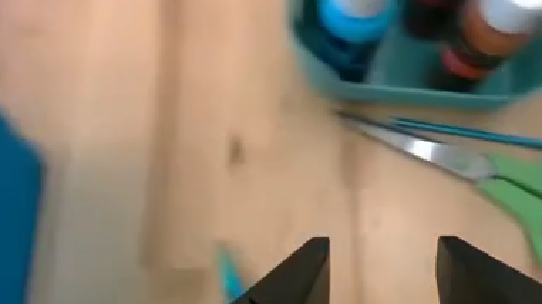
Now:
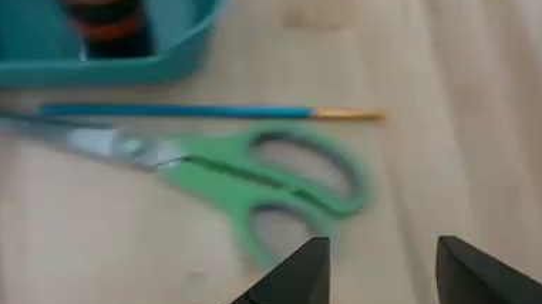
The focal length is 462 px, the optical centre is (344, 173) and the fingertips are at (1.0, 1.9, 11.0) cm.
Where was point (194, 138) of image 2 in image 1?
[506, 161]
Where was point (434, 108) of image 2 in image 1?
out of view
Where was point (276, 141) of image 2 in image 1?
out of view
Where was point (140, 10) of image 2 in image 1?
[501, 63]
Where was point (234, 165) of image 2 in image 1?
[536, 188]
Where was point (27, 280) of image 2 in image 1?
[377, 252]
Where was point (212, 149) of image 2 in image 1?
[520, 173]
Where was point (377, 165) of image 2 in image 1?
out of view
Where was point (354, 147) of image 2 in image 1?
out of view
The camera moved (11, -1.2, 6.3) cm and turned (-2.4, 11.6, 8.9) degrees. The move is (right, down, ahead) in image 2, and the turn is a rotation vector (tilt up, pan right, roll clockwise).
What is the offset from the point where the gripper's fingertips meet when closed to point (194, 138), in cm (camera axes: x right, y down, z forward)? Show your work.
Same point in image 1: (506, 161)
Lens distortion: small
With the camera's turn undone = (506, 161) rotated by (2.4, -11.6, -8.9) degrees = (402, 126)
Shift in x = 402 - 194 = 208 px
Pixels from centre = 402 - 344 = 58 px
Depth = (focal length * move right - pixels from centre * move ahead) / shift = (462 * 11 - 58 * 6.3) / 208 = (5082 - 365.4) / 208 = 4716.6 / 208 = 22.7 cm
Right of the camera = (x - centre x) * depth / focal length = (194 - 344) * 22.7 / 462 = -7.4 cm
Down from the camera = (y - centre y) * depth / focal length = (138 - 173) * 22.7 / 462 = -1.7 cm
Offset = (right, down, depth) - fingertips = (-7.4, -1.7, 22.7) - (1.0, 1.9, 11.0) = (-8.4, -3.6, 11.7) cm
Between the fingers? no
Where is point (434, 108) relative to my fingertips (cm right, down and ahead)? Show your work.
Same point in image 1: out of view, so can't triangulate
Estimated depth ~ 27.2 cm
Right of the camera = (x - centre x) * depth / focal length = (434 - 344) * 27.2 / 462 = 5.3 cm
Down from the camera = (y - centre y) * depth / focal length = (108 - 173) * 27.2 / 462 = -3.8 cm
Offset = (right, down, depth) - fingertips = (5.3, -3.8, 27.2) - (1.0, 1.9, 11.0) = (4.3, -5.7, 16.2) cm
Between the fingers? no
